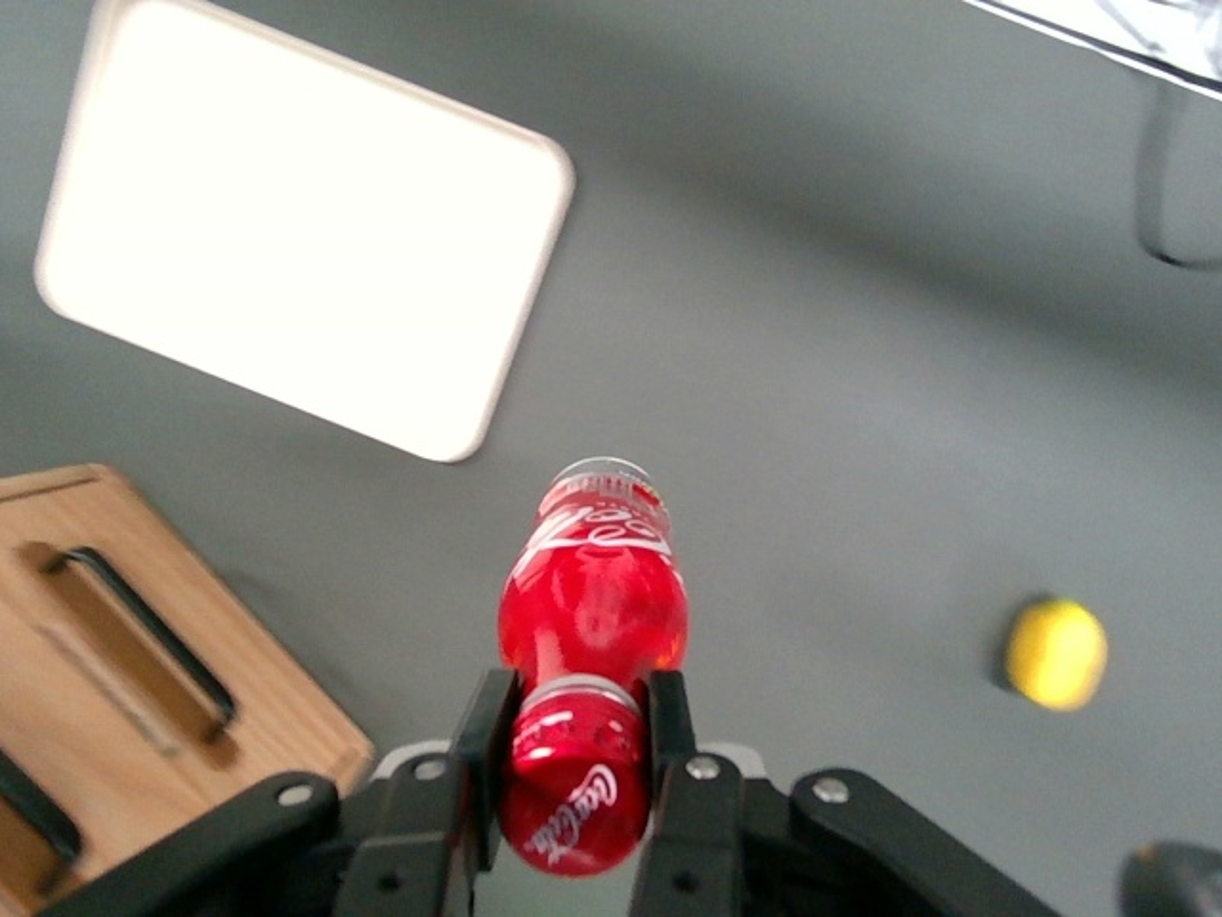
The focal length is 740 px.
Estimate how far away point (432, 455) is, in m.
0.602
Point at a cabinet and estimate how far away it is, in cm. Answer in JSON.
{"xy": [134, 667], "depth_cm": 50.4}
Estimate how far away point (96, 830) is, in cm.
42.7
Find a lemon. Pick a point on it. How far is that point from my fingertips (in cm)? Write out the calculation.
Where the fingertips would meet: pixel (574, 712), depth ≈ 15.5 cm
Lemon: pixel (1058, 652), depth ≈ 55.7 cm
Ahead = object depth - fingertip depth = 55.7 - 15.5 = 40.2 cm
Right of the fingertips ≈ 34.4 cm
Down from the fingertips ≈ 9.4 cm
Distance = √(ahead² + right² + down²) = √(40.2² + 34.4² + 9.4²) = 53.7 cm
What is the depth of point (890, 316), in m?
0.569
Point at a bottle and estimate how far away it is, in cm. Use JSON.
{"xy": [590, 631], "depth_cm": 16.0}
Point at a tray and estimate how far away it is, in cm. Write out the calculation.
Pixel: (289, 239)
Opposite edges: (65, 132), (527, 314)
Size in the image = √((527 - 65)² + (314 - 132)²) = 497 px
Real size ≈ 39.3 cm
Distance = focal length · real size / size in the image = 740 · 39.3 / 497 = 58.5 cm
